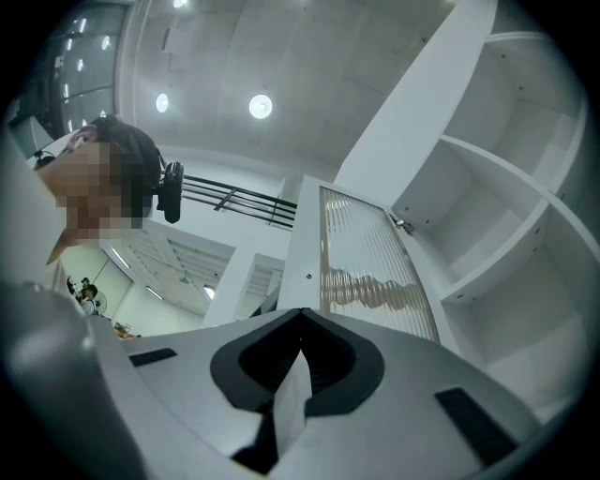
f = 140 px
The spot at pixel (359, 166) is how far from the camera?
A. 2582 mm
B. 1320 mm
B.
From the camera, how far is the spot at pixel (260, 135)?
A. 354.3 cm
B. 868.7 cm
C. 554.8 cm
A.
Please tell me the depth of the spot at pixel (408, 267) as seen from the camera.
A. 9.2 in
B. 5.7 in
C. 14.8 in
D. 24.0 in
A.
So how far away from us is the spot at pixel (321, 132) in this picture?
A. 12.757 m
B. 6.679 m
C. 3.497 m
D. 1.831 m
C.
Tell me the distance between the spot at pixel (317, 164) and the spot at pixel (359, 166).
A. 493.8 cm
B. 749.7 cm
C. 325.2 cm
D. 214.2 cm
C.
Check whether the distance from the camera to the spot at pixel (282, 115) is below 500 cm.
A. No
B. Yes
B.
